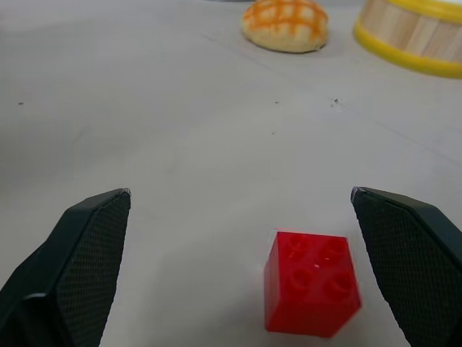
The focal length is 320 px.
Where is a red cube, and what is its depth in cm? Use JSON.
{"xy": [311, 284], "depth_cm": 11.9}
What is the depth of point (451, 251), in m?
0.062
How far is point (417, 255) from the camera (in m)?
0.071
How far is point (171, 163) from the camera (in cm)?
21.2
